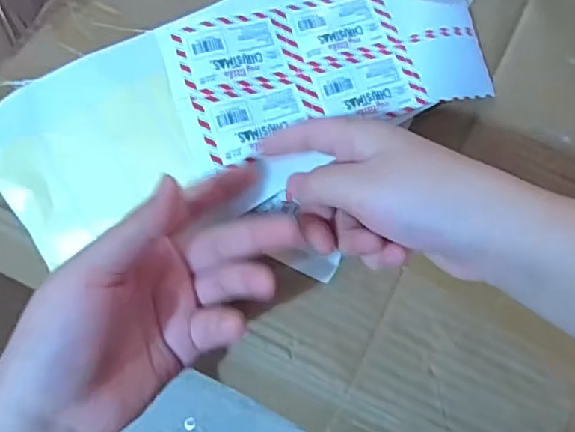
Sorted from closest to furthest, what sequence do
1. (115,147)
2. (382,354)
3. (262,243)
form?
(262,243) → (382,354) → (115,147)

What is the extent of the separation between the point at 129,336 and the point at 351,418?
0.135 m

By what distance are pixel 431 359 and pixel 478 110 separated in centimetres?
17.4

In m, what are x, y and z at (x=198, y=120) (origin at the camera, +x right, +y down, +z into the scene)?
(-0.051, -0.059, 0.344)

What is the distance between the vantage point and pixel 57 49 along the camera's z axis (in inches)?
15.44

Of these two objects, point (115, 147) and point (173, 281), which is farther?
point (115, 147)

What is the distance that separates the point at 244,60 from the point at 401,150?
0.498 ft

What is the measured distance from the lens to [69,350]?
25.5cm

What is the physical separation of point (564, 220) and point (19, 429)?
0.248 meters

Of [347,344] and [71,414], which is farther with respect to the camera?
[347,344]

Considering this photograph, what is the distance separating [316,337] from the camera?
0.327m

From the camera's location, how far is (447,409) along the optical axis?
308 millimetres

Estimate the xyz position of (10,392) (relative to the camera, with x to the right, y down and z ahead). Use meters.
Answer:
(-0.113, 0.074, 0.256)

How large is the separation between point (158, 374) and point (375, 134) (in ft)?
0.534

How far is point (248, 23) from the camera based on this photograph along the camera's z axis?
0.359 m

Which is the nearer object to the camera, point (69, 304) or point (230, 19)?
point (69, 304)

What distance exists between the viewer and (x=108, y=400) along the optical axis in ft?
0.882

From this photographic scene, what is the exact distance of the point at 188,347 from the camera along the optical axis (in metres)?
0.296

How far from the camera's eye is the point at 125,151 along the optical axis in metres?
0.358

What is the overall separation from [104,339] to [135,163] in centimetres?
13.0

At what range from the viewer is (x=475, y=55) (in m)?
0.360

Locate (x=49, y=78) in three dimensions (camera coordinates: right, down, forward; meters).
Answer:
(-0.141, -0.085, 0.362)

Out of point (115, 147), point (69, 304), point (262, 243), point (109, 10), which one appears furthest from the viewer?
point (109, 10)
